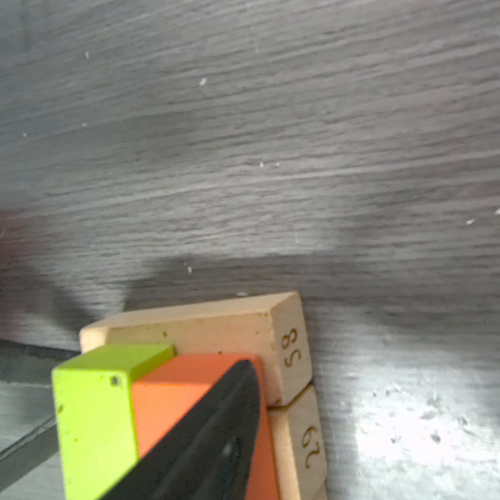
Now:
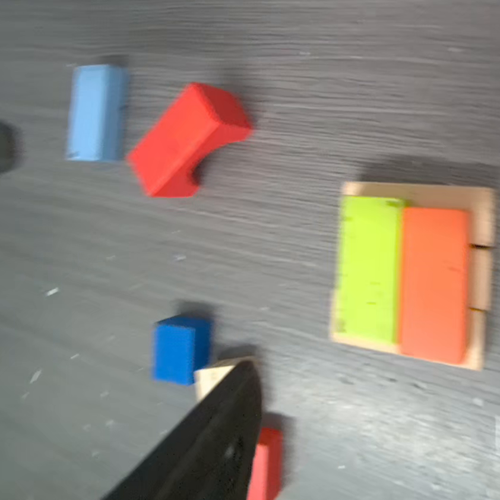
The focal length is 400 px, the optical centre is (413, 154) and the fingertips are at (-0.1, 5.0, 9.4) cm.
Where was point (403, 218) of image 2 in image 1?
[132, 404]
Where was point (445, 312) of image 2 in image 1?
out of view
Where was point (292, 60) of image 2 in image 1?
[12, 149]
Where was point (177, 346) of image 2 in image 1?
out of view
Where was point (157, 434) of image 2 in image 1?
out of view
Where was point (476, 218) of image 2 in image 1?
[266, 365]
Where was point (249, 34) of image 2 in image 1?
out of view
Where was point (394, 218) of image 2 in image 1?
[124, 404]
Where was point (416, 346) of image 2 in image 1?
out of view
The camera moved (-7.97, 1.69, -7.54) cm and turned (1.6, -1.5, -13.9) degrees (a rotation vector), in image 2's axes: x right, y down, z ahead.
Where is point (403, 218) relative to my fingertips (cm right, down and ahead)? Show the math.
Match in image 1: (132, 404)
Lens distortion: small
With the camera's turn undone = (132, 404) rotated by (-1.6, 1.5, 13.9) degrees = (91, 341)
Shift in x = 91 - 403 = -312 px
Pixels from centre = 91 - 413 = -322 px
Depth = (focal length * move right - pixels from centre * move ahead) / shift = (400 * (-7.97) - (-322) * (-7.54)) / (-312) = (-3188 - 2427.88) / (-312) = -5615.88 / (-312) = 18.0 cm
Right of the camera: about -0.4 cm
Down from the camera: about 2.7 cm
From the fingertips = (right, down, depth) - fingertips = (-0.4, 2.7, 18.0) - (-0.1, 5.0, 9.4) = (-0.3, -2.3, 8.6) cm
Would the fingertips close on that exact spot? no
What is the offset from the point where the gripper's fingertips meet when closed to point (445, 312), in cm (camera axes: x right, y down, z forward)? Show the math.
Match in image 1: out of view, so can't triangulate
Depth: about 17.1 cm
Right of the camera: about 1.4 cm
Down from the camera: about 6.3 cm
From the fingertips = (right, down, depth) - fingertips = (1.4, 6.3, 17.1) - (-0.1, 5.0, 9.4) = (1.5, 1.3, 7.7) cm
Would the fingertips close on that exact spot? no
